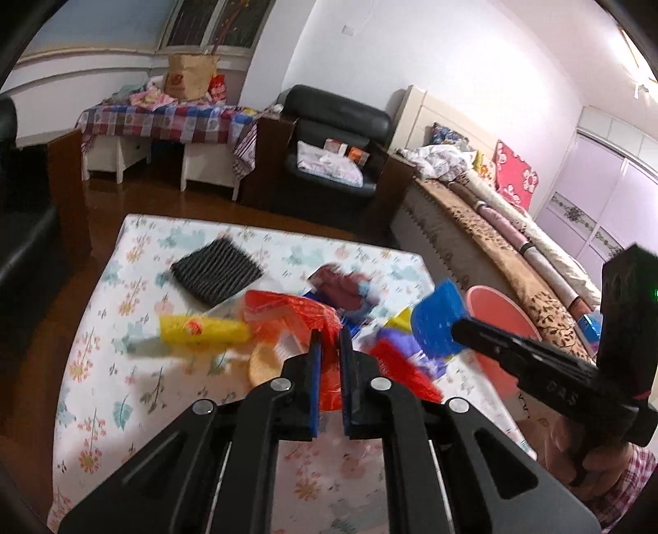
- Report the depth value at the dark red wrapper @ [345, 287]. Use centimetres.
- About 26.6 centimetres
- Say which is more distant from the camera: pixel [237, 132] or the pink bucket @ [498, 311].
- Pixel [237, 132]
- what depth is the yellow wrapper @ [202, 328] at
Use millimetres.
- About 178 millimetres
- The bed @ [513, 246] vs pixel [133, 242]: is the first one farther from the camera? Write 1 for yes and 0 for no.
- 1
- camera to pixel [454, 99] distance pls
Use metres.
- About 1.600 metres
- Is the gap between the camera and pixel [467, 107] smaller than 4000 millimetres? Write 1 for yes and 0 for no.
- 1
